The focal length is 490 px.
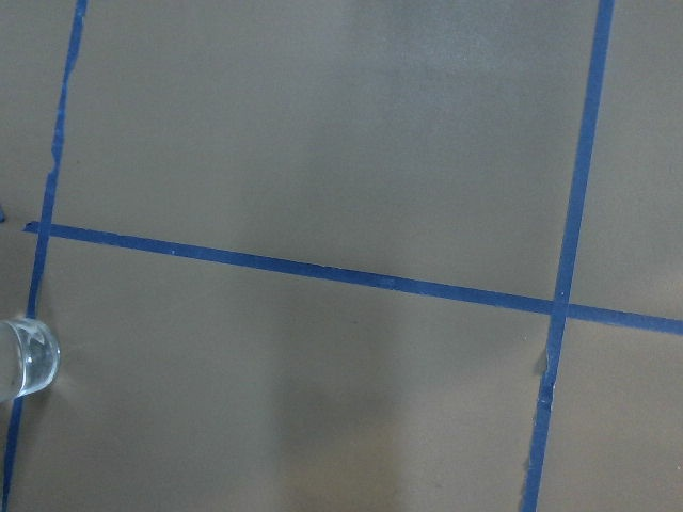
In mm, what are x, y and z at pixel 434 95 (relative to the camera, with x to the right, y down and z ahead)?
(67, -116, 359)

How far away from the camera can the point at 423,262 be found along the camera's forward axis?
35.8 centimetres

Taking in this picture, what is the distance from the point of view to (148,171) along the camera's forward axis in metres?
0.389

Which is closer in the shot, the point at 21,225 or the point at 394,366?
the point at 394,366

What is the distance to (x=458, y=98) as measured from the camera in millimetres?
357

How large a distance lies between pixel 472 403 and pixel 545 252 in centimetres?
11.9

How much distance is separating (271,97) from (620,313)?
295mm

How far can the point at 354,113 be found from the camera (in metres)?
0.367

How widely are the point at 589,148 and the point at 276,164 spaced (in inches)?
8.83

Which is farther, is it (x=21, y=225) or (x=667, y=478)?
(x=21, y=225)

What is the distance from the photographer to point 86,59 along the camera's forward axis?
15.69 inches

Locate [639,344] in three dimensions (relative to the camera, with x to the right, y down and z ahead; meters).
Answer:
(0.203, 0.061, 0.337)

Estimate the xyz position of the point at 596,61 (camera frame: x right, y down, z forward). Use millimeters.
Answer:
(177, -135, 345)

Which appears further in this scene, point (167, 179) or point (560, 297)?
point (167, 179)

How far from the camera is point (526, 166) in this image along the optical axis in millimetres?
349

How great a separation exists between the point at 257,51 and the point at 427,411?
0.298 m

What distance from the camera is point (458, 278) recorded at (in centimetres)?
35.4

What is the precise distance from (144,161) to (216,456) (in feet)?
0.771

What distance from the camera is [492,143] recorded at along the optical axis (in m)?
0.353

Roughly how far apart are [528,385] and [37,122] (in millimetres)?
434

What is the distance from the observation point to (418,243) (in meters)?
0.359
